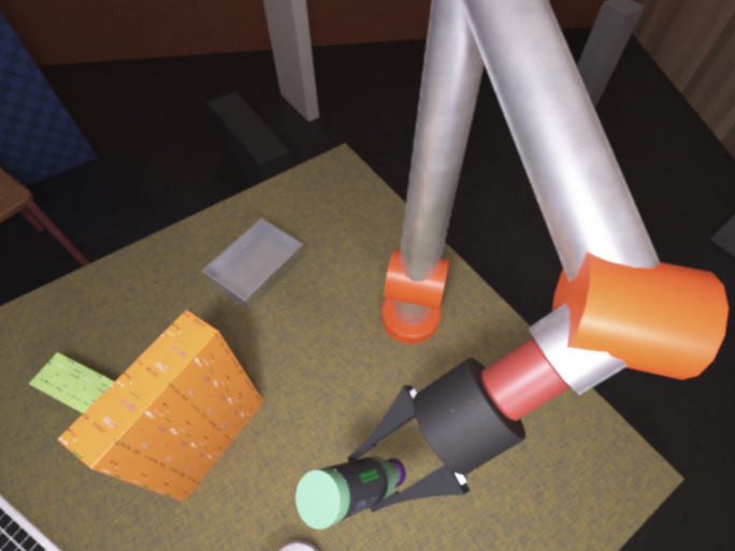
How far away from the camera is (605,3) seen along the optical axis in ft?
7.07

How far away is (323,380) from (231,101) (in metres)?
1.72

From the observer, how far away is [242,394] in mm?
719

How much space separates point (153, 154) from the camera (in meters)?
2.40

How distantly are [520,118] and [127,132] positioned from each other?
262.6 centimetres

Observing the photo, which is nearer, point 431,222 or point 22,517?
point 431,222

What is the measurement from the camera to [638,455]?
752mm

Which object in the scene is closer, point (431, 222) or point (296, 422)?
point (431, 222)

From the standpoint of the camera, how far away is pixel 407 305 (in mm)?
795

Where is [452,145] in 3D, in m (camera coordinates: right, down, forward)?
(0.104, -0.159, 0.553)

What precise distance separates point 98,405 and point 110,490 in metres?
0.31

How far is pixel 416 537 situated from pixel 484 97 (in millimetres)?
2518

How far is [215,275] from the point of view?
37.57 inches

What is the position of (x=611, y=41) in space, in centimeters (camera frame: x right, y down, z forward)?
(120.3, -115.1, 221.4)

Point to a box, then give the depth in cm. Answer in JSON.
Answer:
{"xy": [168, 412], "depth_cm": 56.0}

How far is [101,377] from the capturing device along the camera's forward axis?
2.492ft

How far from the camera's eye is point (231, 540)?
0.69m

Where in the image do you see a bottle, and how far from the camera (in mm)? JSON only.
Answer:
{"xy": [346, 489], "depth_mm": 379}
